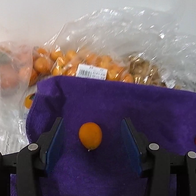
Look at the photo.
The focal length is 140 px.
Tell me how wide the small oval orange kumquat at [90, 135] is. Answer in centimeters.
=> 3.1 cm
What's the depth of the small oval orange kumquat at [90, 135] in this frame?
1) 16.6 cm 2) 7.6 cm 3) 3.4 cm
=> 1) 16.6 cm
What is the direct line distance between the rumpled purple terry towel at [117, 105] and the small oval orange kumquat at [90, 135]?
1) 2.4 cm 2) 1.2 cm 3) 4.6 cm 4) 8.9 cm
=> 4) 8.9 cm
